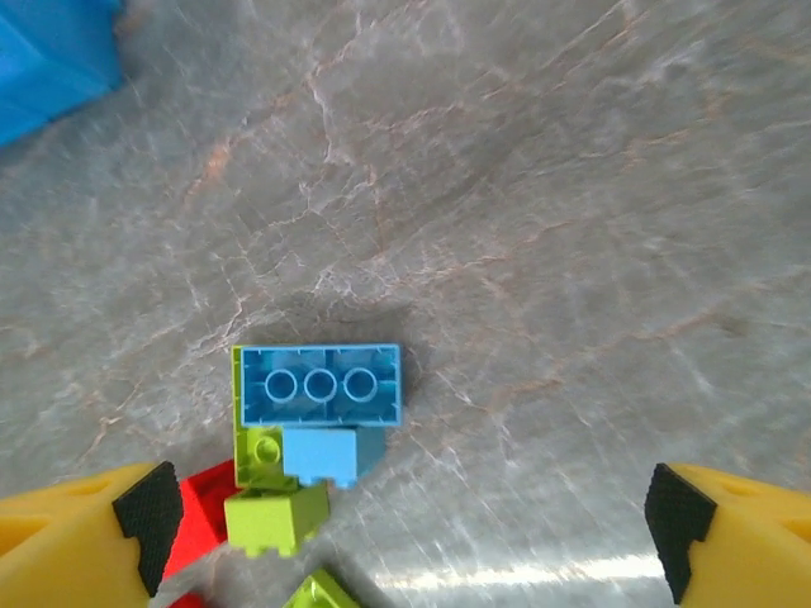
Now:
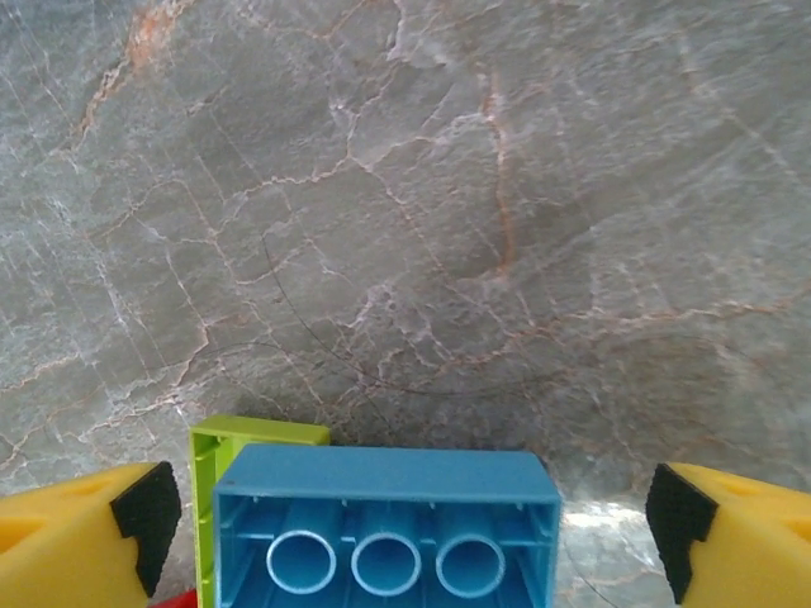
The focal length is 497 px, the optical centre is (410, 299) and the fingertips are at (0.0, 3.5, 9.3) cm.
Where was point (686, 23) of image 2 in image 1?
[449, 135]
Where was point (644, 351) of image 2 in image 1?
[450, 285]
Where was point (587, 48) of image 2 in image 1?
[409, 150]
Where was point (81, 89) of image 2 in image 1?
[182, 189]
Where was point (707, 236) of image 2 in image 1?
[470, 226]
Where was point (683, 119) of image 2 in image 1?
[453, 176]
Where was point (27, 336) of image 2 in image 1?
[147, 319]
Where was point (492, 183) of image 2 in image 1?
[374, 213]
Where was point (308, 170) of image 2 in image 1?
[290, 216]
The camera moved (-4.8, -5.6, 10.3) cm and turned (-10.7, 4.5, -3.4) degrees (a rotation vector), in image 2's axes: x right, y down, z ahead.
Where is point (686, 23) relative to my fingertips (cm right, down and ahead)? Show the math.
Same point in image 1: (449, 135)
Lens distortion: small
With the camera's turn undone = (449, 135) rotated by (10.7, -4.5, 3.4) degrees = (425, 27)
Shift in x = 425 - 686 = -261 px
Pixels from centre = 425 - 410 = 15 px
Depth = (focal length * move right - pixels from centre * move ahead) / shift = (497 * (-4.8) - 15 * 10.3) / (-261) = (-2385.6 - 154.5) / (-261) = -2540.1 / (-261) = 9.7 cm
Right of the camera = (x - centre x) * depth / focal length = (686 - 410) * 9.7 / 497 = 5.4 cm
Down from the camera = (y - centre y) * depth / focal length = (23 - 299) * 9.7 / 497 = -5.4 cm
From the fingertips = (right, down, depth) - fingertips = (5.4, -5.4, 9.7) - (0.0, 3.5, 9.3) = (5.4, -8.9, 0.4) cm
Between the fingers? no
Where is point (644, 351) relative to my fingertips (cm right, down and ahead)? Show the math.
Same point in image 1: (450, 285)
Lens distortion: small
With the camera's turn undone = (450, 285) rotated by (10.7, -4.5, 3.4) degrees = (415, 192)
Shift in x = 415 - 644 = -229 px
Pixels from centre = 415 - 410 = 5 px
Depth = (focal length * move right - pixels from centre * move ahead) / shift = (497 * (-4.8) - 5 * 10.3) / (-229) = (-2385.6 - 51.5) / (-229) = -2437.1 / (-229) = 10.6 cm
Right of the camera = (x - centre x) * depth / focal length = (644 - 410) * 10.6 / 497 = 5.0 cm
Down from the camera = (y - centre y) * depth / focal length = (351 - 299) * 10.6 / 497 = 1.1 cm
From the fingertips = (right, down, depth) - fingertips = (5.0, 1.1, 10.6) - (0.0, 3.5, 9.3) = (5.0, -2.4, 1.3) cm
Between the fingers? no
